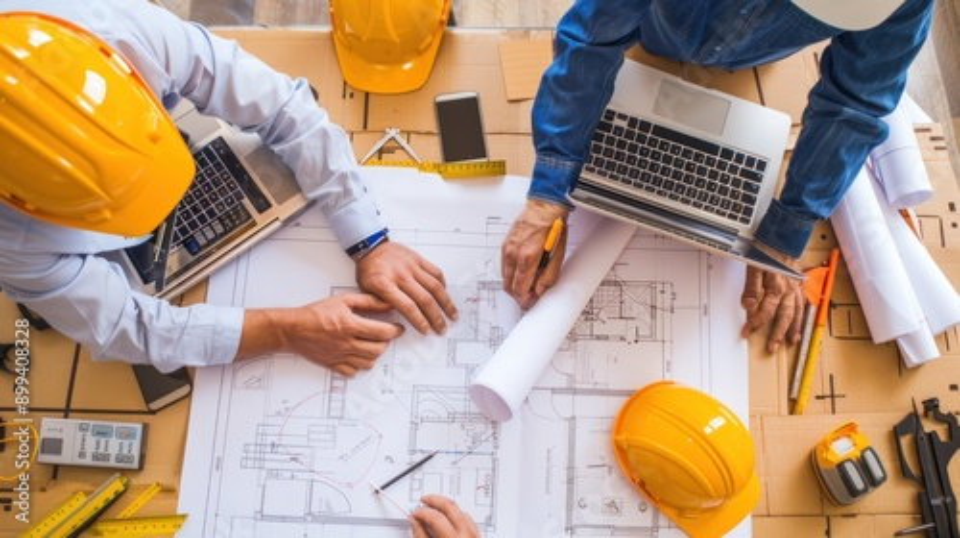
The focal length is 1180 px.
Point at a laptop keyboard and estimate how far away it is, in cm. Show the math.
Location: (676, 166)
Edges: (594, 139), (757, 193)
Size in pixels = sqrt((757 - 594)^2 + (193 - 139)^2) = 172 px
True size: about 28.6 cm
Distance = focal length * true size / size in pixels = 1180 * 28.6 / 172 = 196.2 cm
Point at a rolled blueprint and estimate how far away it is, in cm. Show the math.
Location: (548, 323)
Edges: (482, 412), (621, 221)
Size in pixels = sqrt((621 - 482)^2 + (412 - 221)^2) = 236 px
True size: about 38.0 cm
Distance = focal length * true size / size in pixels = 1180 * 38.0 / 236 = 190.0 cm
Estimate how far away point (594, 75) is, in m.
1.869
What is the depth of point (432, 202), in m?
2.044
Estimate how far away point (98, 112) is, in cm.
161.6
